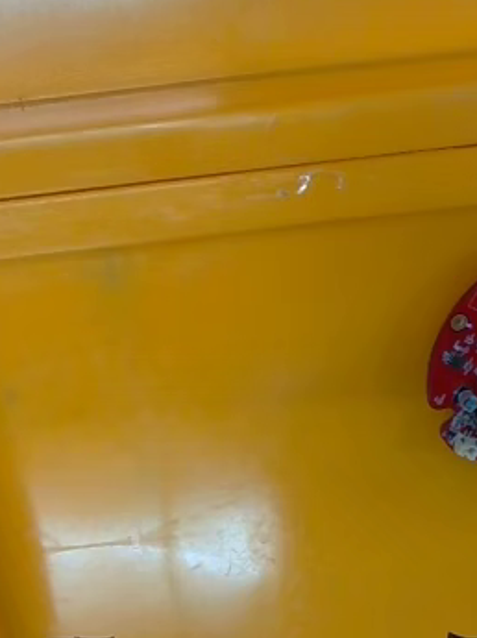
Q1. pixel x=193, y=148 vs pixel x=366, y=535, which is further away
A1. Pixel x=366, y=535 is deeper.

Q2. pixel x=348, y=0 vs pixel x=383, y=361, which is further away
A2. Pixel x=383, y=361 is deeper.

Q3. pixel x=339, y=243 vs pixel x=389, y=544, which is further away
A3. Pixel x=389, y=544 is deeper.

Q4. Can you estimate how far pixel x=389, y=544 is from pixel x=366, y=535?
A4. ~11mm

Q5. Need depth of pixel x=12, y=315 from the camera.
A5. About 265mm from the camera.

